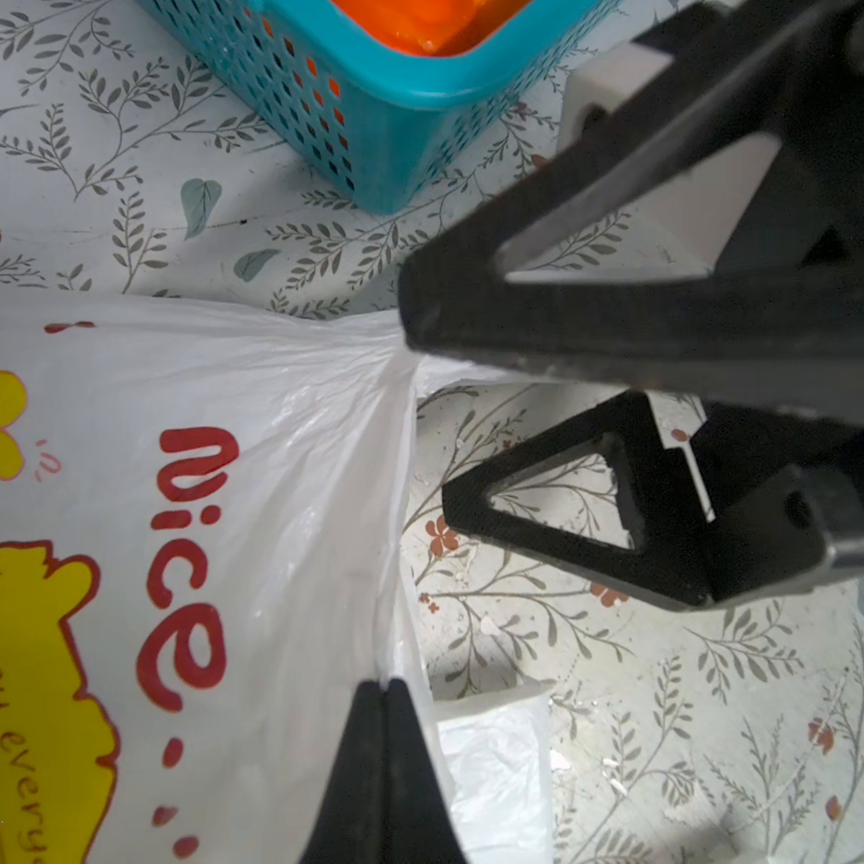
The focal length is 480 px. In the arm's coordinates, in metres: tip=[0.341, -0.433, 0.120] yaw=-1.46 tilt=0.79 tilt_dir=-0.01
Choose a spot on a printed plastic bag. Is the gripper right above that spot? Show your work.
Printed plastic bag: pixel (50, 574)
Going straight down, the gripper lands at: (348, 651)
Gap right in the image ~ -0.107 m
Gap up in the image ~ 0.027 m
Image right, in the arm's axes = (cos(yaw), sin(yaw)) = (cos(-1.46), sin(-1.46)) = (0.111, -0.994)
Image up, in the arm's axes = (-sin(yaw), cos(yaw)) = (0.994, 0.111)
Move = gap right * image right + gap up * image up = -0.107 * (0.111, -0.994) + 0.027 * (0.994, 0.111) = (0.015, 0.109) m
New position = tip + move = (0.341, -0.433) + (0.015, 0.109) = (0.356, -0.324) m
Length of the move = sqrt(0.015**2 + 0.109**2) = 0.110 m
Lined up (within 0.02 m)? 0.110 >= 0.02, so no
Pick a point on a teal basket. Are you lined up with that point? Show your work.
Teal basket: pixel (405, 94)
Going straight down, the gripper lands at: (348, 651)
Gap right in the image ~ 0.008 m
Gap up in the image ~ 0.140 m
Image right, in the arm's axes = (cos(yaw), sin(yaw)) = (cos(-1.46), sin(-1.46)) = (0.111, -0.994)
Image up, in the arm's axes = (-sin(yaw), cos(yaw)) = (0.994, 0.111)
Move = gap right * image right + gap up * image up = 0.008 * (0.111, -0.994) + 0.140 * (0.994, 0.111) = (0.140, 0.008) m
New position = tip + move = (0.341, -0.433) + (0.140, 0.008) = (0.481, -0.425) m
Length of the move = sqrt(0.140**2 + 0.008**2) = 0.140 m
Lined up (within 0.02 m)? 0.140 >= 0.02, so no
